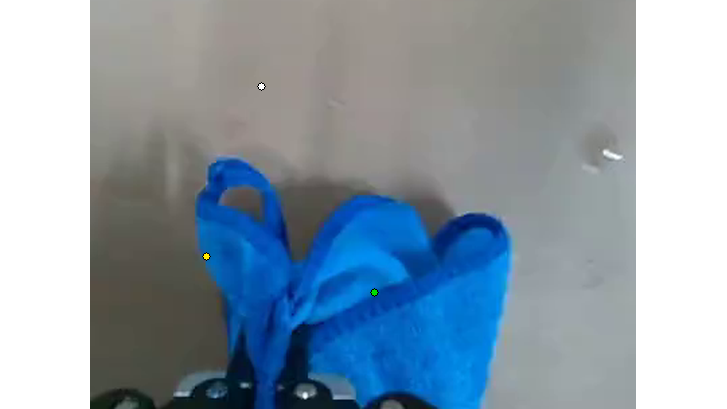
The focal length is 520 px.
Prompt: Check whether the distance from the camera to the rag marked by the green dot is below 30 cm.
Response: Yes

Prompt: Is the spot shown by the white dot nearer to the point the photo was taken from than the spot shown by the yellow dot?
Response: No

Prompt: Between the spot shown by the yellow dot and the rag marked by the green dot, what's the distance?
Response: Somewhere around 5.1 cm.

